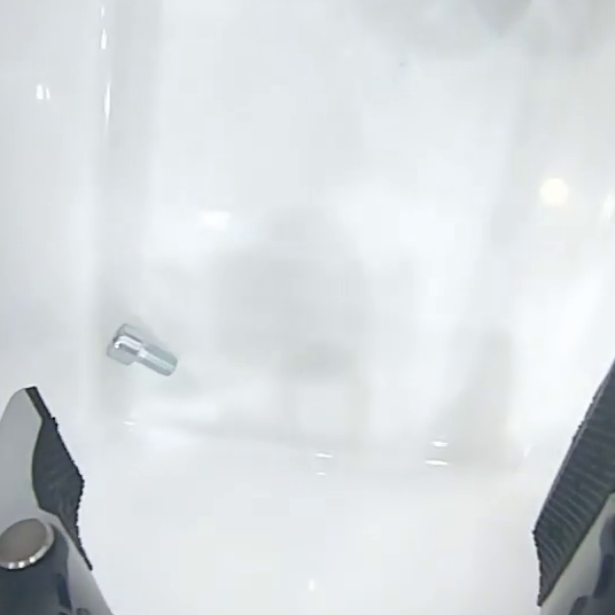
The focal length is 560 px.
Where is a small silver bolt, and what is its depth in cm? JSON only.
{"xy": [141, 350], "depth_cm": 18.9}
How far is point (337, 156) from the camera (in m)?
0.174
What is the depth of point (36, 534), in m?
0.079
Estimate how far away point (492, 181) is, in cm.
18.2
